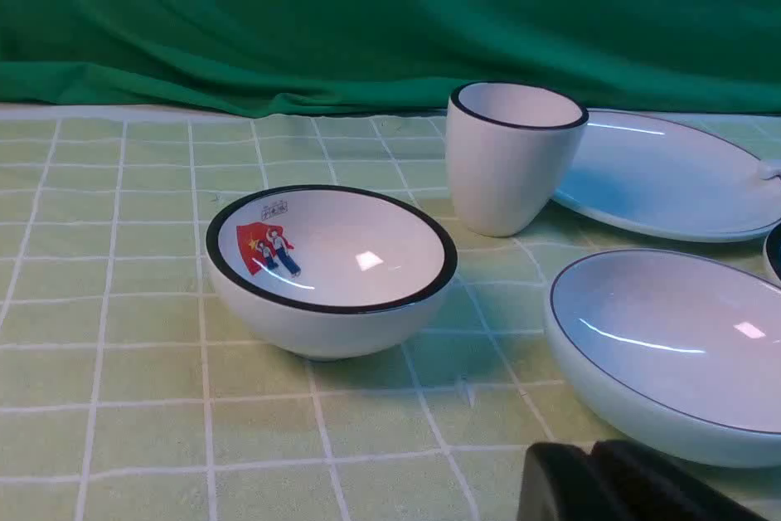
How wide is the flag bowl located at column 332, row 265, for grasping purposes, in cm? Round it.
Around 10 cm across.
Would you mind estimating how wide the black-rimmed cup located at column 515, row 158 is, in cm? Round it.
I'd say 7 cm.
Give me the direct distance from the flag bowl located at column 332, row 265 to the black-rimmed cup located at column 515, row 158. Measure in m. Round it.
They're about 0.12 m apart.
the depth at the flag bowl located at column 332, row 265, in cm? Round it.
38 cm.
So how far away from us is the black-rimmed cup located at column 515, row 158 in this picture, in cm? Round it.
The black-rimmed cup located at column 515, row 158 sits about 40 cm away.
